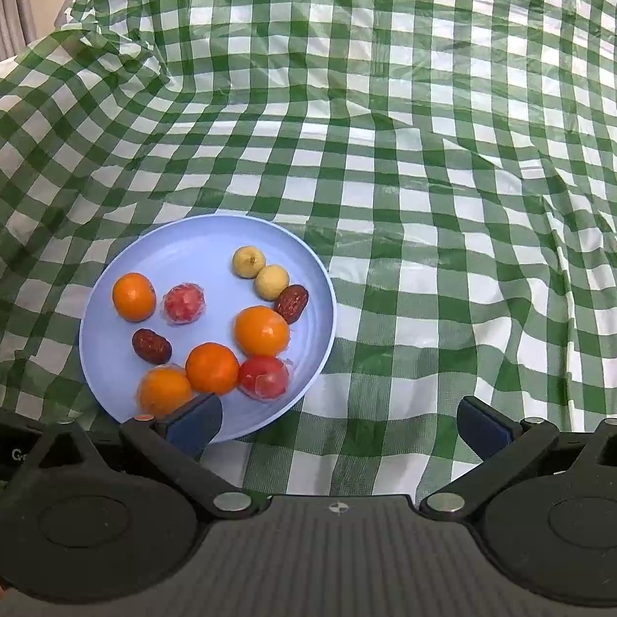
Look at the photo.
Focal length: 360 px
Operator: Splitting the image down the middle and listing items per half, on which half's list, right or left, does the light blue plate at pixel (193, 248) not appear?
A. left
B. right
Robot: B
Operator: To centre the light blue plate at pixel (193, 248) in the photo, should the light blue plate at pixel (193, 248) be slid left or right, as seen from the camera?
A. right
B. left
Robot: A
